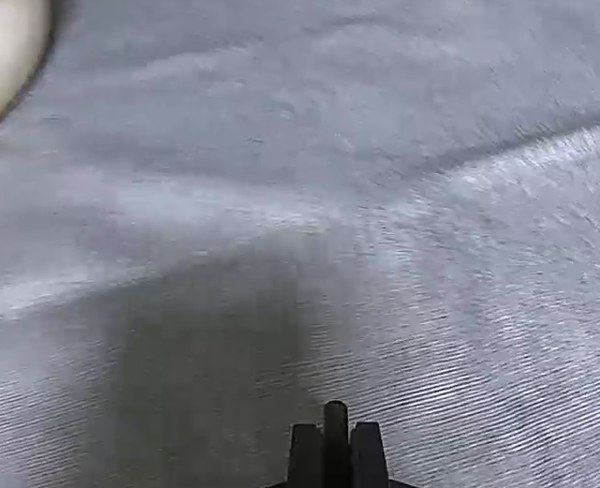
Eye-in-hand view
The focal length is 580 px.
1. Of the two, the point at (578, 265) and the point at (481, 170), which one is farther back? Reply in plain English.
It's the point at (481, 170).
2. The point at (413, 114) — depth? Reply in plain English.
Maybe 22.8 centimetres.
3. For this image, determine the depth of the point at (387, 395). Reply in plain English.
Estimated at 16.0 centimetres.
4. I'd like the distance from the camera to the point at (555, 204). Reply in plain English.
I'd estimate 19.5 centimetres.
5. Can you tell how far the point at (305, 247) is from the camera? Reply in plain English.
19.3 centimetres.
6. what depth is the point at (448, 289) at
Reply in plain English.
Depth: 17.9 centimetres.
